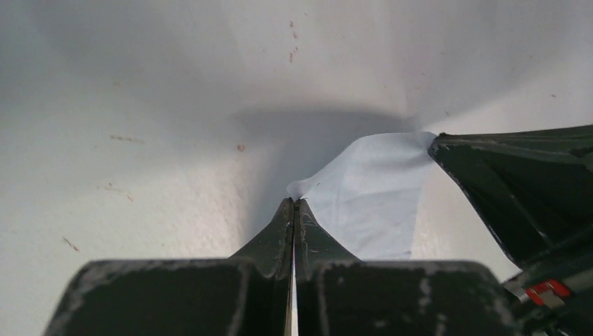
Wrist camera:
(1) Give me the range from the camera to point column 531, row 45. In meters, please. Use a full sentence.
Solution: The z-distance from the camera to point column 531, row 45 is 0.210 meters.
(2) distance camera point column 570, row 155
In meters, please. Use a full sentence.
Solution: In camera coordinates, point column 570, row 155 has a depth of 0.122 meters.
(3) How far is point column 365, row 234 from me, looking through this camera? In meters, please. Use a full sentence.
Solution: The distance between the lens and point column 365, row 234 is 0.224 meters.
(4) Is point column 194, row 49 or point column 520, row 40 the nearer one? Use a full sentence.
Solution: Of the two, point column 194, row 49 and point column 520, row 40, the one nearest the camera is point column 194, row 49.
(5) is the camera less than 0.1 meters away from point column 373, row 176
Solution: no
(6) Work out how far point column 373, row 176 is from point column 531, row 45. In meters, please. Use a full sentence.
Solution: From point column 373, row 176 to point column 531, row 45 it is 0.147 meters.
